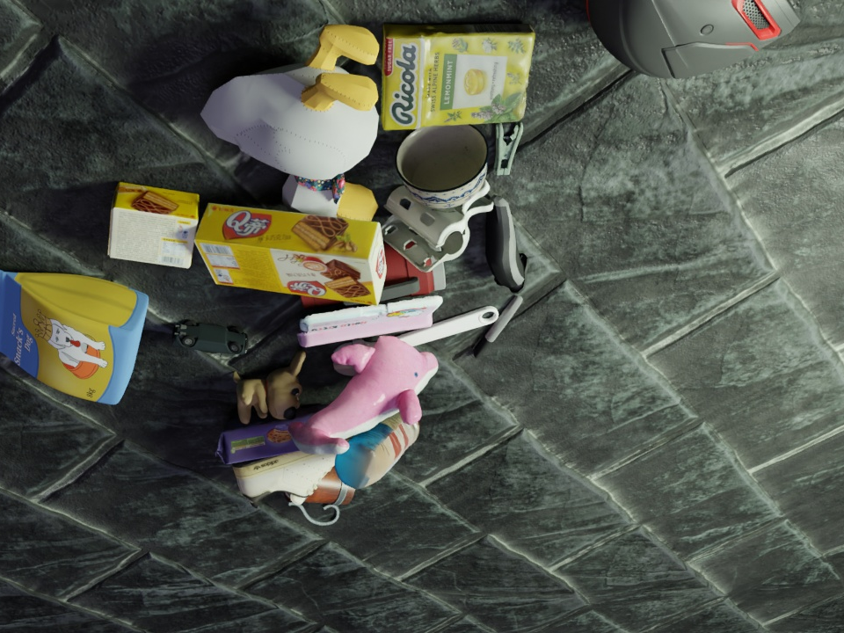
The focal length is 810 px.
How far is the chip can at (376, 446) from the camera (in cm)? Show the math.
Opposite edges: (402, 421), (342, 482)
Real size across the view ≈ 13.6 cm
Size in pixels = √((402 - 342)² + (482 - 421)²) = 86 px
Distance = focal length × real size / size in pixels = 810 × 13.6 / 86 = 128.1 cm
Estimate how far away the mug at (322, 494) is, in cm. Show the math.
Opposite edges: (303, 517), (341, 481)
Real size across the view ≈ 9.4 cm
Size in pixels = √((341 - 303)² + (517 - 481)²) = 52 px
Distance = focal length × real size / size in pixels = 810 × 9.4 / 52 = 146.4 cm
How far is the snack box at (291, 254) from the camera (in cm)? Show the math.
Opposite edges: (195, 243), (386, 265)
Real size across the view ≈ 24.8 cm
Size in pixels = √((386 - 195)² + (265 - 243)²) = 192 px
Distance = focal length × real size / size in pixels = 810 × 24.8 / 192 = 104.6 cm
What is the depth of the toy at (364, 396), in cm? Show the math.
Opposite edges: (291, 425), (438, 366)
Real size across the view ≈ 24.0 cm
Size in pixels = √((438 - 291)² + (425 - 366)²) = 158 px
Distance = focal length × real size / size in pixels = 810 × 24.0 / 158 = 123.0 cm
